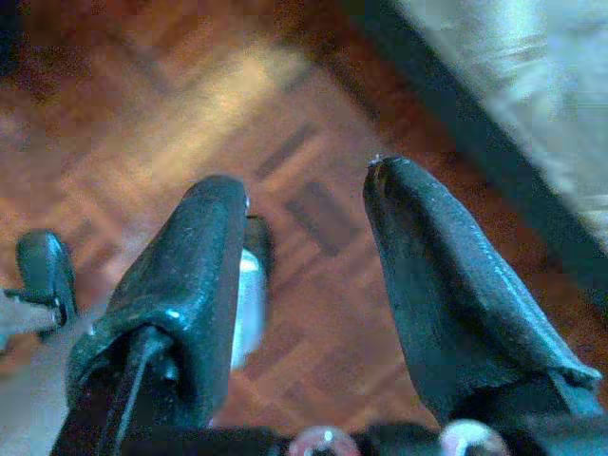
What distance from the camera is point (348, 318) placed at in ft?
2.278

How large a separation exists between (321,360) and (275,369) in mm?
88

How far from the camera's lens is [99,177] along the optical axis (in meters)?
0.638

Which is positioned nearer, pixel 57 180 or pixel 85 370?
pixel 85 370

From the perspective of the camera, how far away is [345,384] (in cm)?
70.7

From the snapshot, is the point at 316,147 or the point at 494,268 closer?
the point at 494,268

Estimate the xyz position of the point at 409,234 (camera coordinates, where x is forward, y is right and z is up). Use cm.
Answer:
(7.2, 2.0, -0.2)

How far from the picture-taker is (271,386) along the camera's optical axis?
2.317 ft

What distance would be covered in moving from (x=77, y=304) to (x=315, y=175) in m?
0.481

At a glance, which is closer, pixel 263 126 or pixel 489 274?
pixel 489 274

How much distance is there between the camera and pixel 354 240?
2.214ft

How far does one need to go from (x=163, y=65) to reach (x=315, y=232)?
375mm

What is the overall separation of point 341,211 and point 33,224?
0.530 meters

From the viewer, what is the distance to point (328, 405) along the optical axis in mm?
714

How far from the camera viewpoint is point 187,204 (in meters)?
0.074

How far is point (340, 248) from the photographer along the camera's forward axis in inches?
26.48

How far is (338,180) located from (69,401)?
2.022 feet

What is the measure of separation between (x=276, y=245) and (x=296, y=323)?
0.148 metres

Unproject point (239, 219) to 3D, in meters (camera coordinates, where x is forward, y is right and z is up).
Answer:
(0.082, -0.013, 0.001)

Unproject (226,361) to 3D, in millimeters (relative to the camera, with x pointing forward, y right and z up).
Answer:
(73, -15, -27)

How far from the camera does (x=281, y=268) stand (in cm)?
67.2
